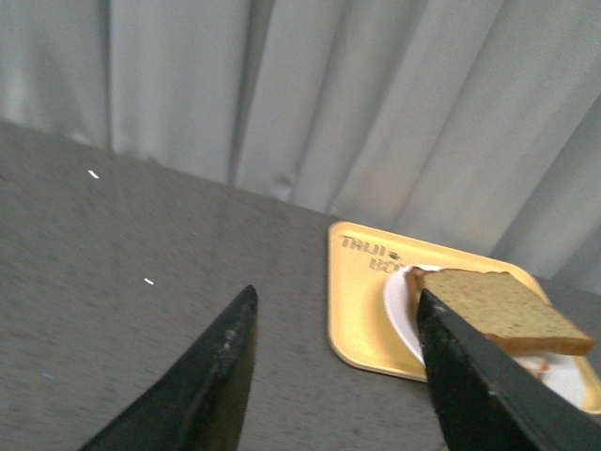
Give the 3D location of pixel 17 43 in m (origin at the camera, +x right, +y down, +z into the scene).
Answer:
(-0.347, -0.230, 0.457)

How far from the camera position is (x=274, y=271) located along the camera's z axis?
0.434 meters

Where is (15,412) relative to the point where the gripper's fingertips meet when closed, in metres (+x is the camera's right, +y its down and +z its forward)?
(-0.202, 0.101, 0.150)

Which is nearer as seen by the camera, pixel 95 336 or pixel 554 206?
pixel 95 336

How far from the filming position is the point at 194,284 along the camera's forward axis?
385 mm

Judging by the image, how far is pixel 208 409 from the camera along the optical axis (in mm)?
61

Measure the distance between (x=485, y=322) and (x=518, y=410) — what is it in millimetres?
304

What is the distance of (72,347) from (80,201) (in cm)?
20.6

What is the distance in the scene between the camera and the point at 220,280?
1.309ft

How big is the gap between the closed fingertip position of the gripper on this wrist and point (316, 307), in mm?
310

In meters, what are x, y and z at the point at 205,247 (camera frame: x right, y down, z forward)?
(-0.110, 0.019, 0.433)

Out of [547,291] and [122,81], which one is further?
[547,291]

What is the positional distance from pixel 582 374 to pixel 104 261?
0.543 m

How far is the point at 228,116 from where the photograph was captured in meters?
0.490

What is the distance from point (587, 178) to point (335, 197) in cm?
33.2

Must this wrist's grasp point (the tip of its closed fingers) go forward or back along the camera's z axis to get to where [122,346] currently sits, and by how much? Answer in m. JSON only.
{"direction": "forward", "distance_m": 0.208}

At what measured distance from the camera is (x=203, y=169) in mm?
542

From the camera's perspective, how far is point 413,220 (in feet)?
1.787

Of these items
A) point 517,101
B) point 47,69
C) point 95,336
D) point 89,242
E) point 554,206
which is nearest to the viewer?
point 95,336

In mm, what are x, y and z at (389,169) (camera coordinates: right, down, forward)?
(117, -81, 492)

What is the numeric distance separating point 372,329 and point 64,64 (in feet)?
1.642

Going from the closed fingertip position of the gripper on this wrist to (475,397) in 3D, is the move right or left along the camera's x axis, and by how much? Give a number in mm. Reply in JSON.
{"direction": "right", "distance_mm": 24}

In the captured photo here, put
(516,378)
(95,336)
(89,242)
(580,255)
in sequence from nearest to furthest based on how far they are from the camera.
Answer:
1. (516,378)
2. (95,336)
3. (89,242)
4. (580,255)

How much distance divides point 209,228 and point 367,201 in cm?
21.9

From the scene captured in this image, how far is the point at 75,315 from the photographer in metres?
0.320

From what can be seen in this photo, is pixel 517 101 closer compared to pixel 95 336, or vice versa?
pixel 95 336

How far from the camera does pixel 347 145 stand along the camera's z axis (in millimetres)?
491
